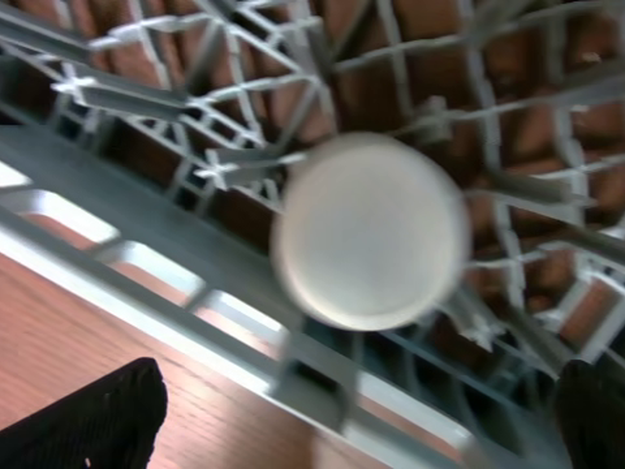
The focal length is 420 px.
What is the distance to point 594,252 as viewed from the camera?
0.183m

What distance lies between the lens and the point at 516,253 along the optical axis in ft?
0.690

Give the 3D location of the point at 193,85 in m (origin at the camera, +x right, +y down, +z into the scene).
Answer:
(-0.058, -0.073, 0.213)

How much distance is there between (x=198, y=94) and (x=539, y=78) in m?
0.172

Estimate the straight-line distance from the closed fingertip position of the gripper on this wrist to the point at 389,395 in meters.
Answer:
0.089

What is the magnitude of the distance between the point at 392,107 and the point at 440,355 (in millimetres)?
136

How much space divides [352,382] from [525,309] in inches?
4.50

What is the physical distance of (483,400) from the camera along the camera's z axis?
22.3cm

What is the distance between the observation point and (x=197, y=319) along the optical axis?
5.94 inches

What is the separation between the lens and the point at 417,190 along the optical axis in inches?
4.97

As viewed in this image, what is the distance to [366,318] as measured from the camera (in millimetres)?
135

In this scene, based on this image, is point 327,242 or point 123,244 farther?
point 123,244

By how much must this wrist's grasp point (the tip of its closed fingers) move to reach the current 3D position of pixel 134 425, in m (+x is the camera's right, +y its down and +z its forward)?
(-0.045, 0.006, -0.003)

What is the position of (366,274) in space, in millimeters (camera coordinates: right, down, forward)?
(17, 12, 131)

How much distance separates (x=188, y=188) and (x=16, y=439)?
0.167 metres

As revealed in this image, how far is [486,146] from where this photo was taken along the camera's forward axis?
0.205m

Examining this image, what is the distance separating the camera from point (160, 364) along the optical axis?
260mm

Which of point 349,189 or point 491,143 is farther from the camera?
point 491,143

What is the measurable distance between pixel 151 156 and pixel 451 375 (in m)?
0.197

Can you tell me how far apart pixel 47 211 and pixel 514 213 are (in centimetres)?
21.4

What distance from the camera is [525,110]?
204 millimetres

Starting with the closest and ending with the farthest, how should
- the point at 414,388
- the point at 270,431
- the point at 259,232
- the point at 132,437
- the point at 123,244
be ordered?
1. the point at 132,437
2. the point at 123,244
3. the point at 414,388
4. the point at 259,232
5. the point at 270,431

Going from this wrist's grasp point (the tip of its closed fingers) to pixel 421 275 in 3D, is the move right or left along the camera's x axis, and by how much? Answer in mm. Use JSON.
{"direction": "right", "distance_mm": 25}

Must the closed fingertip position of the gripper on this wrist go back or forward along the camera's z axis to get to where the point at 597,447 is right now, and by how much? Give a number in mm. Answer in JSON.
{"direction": "back", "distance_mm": 20}

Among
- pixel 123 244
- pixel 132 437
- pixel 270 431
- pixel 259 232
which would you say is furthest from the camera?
pixel 270 431

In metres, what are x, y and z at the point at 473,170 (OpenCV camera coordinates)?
(0.084, -0.034, 0.213)
